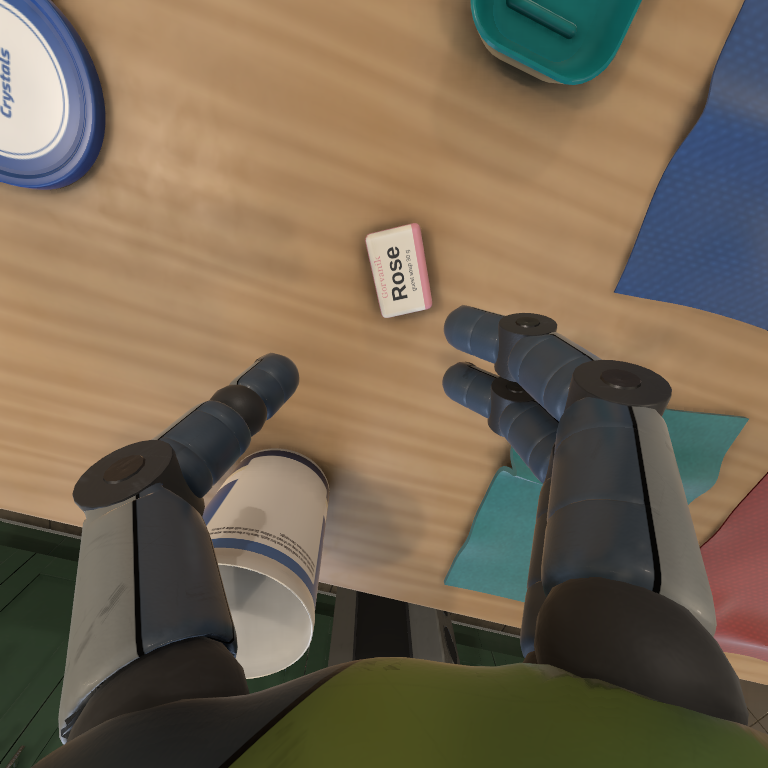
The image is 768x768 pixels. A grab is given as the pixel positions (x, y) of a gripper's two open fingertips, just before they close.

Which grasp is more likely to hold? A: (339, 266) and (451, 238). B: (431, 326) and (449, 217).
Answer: A

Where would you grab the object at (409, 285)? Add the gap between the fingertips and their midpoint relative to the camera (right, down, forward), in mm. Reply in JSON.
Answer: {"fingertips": [[358, 281], [439, 262]], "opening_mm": 60, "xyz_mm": [11, -82, 243]}

